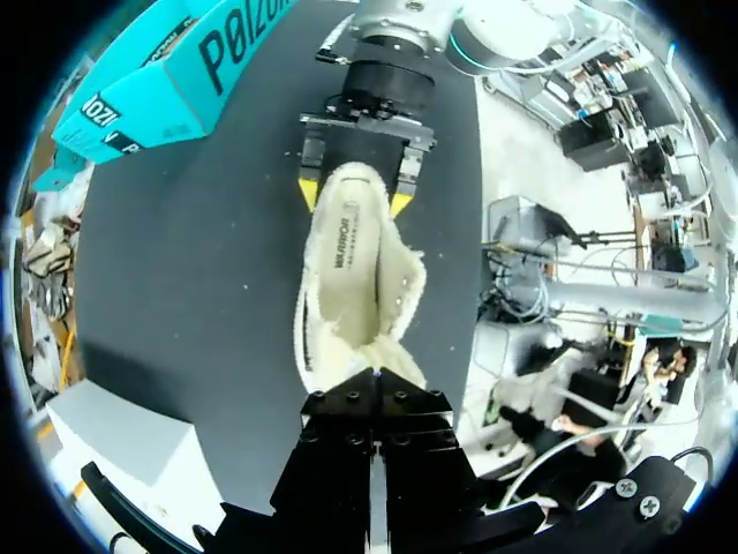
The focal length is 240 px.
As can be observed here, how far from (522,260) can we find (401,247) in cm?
87.1

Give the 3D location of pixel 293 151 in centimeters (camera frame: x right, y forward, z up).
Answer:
(-10.4, 24.7, 16.1)

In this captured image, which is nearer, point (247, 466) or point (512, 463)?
point (247, 466)

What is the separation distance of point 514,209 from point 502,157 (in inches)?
23.48

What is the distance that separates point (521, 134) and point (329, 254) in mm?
1791

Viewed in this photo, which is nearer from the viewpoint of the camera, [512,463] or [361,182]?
[361,182]

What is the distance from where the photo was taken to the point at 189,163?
21.1 cm

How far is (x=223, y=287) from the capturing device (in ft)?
0.78

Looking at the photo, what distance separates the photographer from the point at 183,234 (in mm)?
218

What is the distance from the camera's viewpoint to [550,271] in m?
1.07

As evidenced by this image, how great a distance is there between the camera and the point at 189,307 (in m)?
0.23

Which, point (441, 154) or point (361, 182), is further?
point (441, 154)

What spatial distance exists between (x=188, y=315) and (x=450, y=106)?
1.546 feet

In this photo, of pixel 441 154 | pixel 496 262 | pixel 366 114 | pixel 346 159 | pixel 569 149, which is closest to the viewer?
pixel 366 114

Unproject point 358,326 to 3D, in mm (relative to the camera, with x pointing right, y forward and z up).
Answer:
(-22, 245, -41)

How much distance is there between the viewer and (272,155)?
0.24 m

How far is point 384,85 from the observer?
0.12 meters

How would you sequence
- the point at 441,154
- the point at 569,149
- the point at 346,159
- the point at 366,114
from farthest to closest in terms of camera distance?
the point at 569,149 → the point at 441,154 → the point at 346,159 → the point at 366,114

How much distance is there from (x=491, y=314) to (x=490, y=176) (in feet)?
2.54

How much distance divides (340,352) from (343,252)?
0.343ft

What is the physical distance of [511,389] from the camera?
1324 millimetres

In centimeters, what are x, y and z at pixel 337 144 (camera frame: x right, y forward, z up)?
(-5.2, 25.9, 17.3)

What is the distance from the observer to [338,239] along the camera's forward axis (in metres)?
0.24
